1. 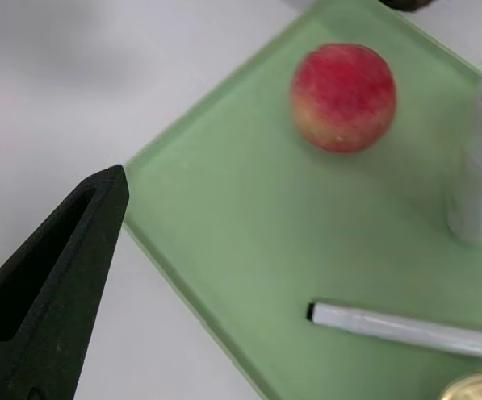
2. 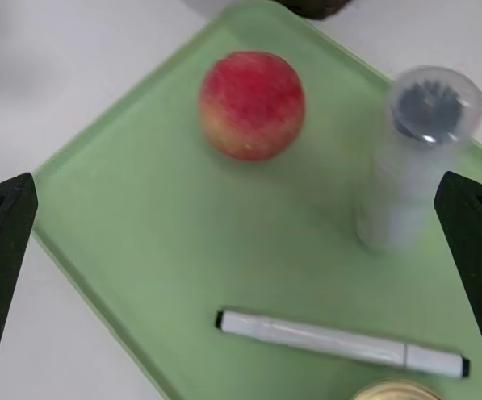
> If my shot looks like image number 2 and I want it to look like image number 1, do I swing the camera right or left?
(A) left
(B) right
A
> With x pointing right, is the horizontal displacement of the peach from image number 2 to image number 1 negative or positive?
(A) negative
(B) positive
B
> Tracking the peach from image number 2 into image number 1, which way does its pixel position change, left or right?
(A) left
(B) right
B
